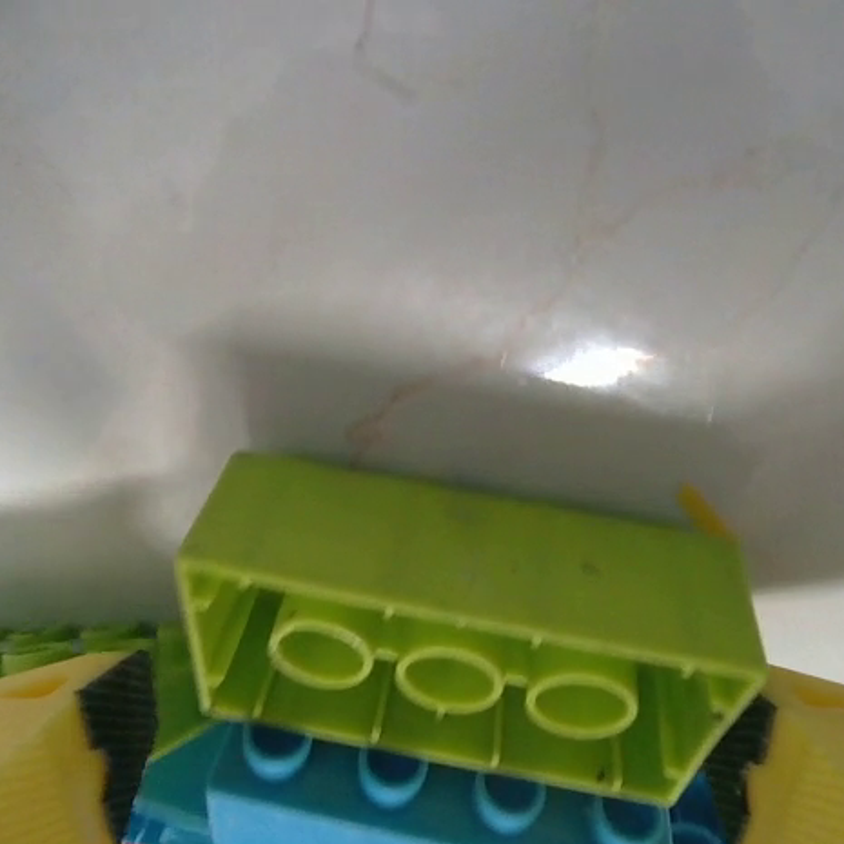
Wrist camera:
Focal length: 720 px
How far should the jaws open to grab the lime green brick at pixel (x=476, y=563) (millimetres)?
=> Around 35 mm across.
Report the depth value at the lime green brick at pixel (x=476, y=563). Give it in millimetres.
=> 80 mm.
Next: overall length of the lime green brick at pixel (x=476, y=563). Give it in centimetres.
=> Roughly 6.4 cm at its longest.
